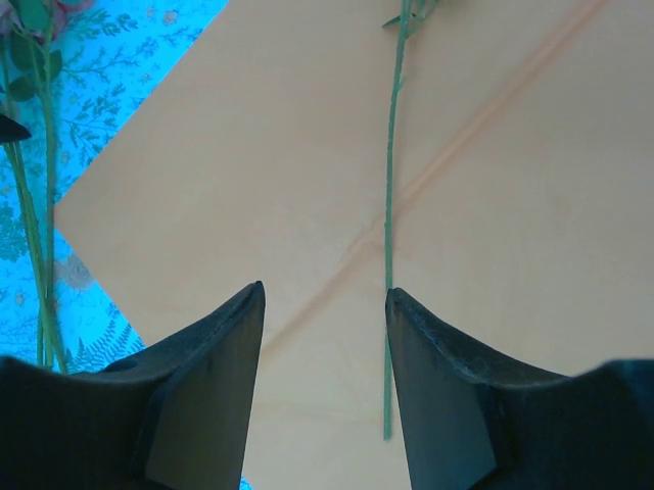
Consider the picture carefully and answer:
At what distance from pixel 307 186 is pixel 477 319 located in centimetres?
19.1

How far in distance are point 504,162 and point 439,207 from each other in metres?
0.07

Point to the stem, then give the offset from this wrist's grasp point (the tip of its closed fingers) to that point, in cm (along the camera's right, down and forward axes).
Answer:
(390, 203), offset (5.7, -5.4, 20.8)

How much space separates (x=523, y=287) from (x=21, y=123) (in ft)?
1.87

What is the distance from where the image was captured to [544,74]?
1.106 feet

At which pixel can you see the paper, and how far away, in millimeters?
(307, 152), 382 millimeters

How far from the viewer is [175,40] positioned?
1.408 ft

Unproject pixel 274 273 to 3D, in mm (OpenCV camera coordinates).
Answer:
(-51, 28, 379)

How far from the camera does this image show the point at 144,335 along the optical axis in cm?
40.6

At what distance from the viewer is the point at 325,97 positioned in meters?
0.38

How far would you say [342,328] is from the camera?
35.9 centimetres

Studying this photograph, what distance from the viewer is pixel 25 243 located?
45.4 cm

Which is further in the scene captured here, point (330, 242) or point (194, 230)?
point (194, 230)

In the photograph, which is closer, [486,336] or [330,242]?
[486,336]

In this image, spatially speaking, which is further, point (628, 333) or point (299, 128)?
point (299, 128)

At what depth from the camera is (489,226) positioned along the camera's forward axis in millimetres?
337

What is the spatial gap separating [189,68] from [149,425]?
43.9 centimetres

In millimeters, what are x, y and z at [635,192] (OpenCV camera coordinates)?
(241, -40, 313)

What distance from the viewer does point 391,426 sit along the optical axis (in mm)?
343
